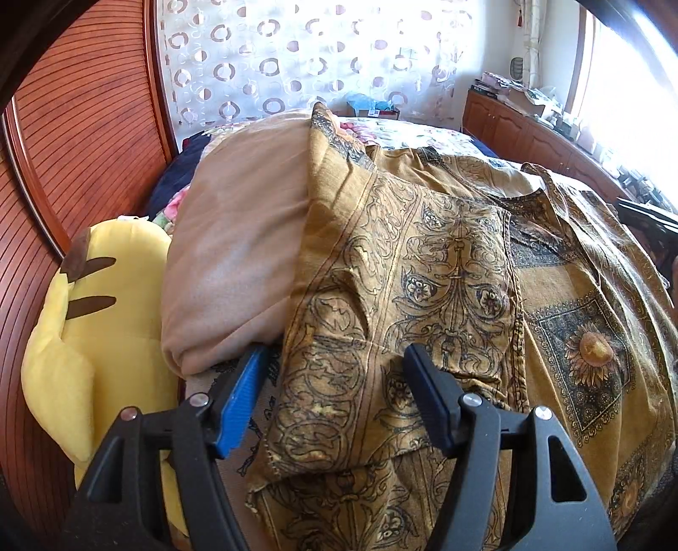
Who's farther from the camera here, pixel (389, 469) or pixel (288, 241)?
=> Pixel (288, 241).
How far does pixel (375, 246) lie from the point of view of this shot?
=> 132 millimeters.
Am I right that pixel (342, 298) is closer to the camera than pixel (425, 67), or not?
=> Yep.
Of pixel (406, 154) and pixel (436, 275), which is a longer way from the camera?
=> Pixel (406, 154).
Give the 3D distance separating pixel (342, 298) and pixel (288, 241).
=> 40 millimeters.
